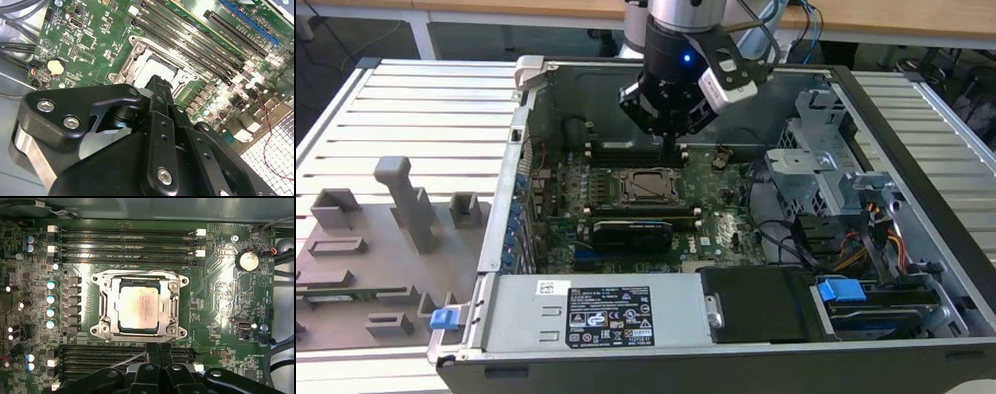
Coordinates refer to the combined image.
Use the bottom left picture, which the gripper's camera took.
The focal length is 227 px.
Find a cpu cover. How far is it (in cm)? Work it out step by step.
Position in the image: (109, 309)
Edges: (99, 305), (178, 306)
Apparent size = √((178 − 99)² + (306 − 305)²) = 79 px
Actual size ≈ 8.2 cm
Distance = focal length × actual size ÷ apparent size = 227 × 8.2 ÷ 79 = 23.6 cm
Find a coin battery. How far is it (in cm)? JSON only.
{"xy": [247, 261], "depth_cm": 23.2}
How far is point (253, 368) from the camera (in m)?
0.241
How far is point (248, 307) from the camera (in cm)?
23.9
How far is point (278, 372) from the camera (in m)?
0.253
